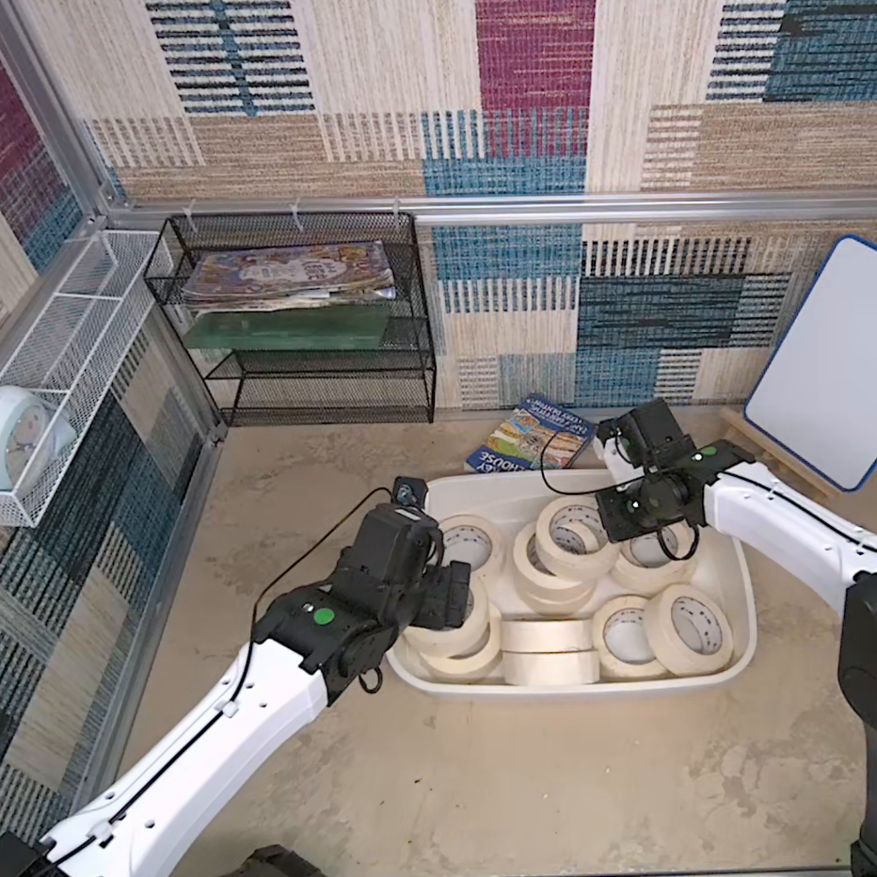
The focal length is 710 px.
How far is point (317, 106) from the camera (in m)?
0.868
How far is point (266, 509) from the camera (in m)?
1.137
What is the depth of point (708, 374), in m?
1.233
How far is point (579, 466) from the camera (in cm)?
116.3
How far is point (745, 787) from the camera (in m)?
0.841
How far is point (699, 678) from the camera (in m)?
0.864
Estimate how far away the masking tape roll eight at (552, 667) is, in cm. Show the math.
Physical size ≈ 11.7 cm
Endpoints: (503, 667), (601, 667)
Apparent size = 601 - 503 = 98 px
Distance = focal length × physical size / apparent size = 710 × 11.7 / 98 = 84.8 cm
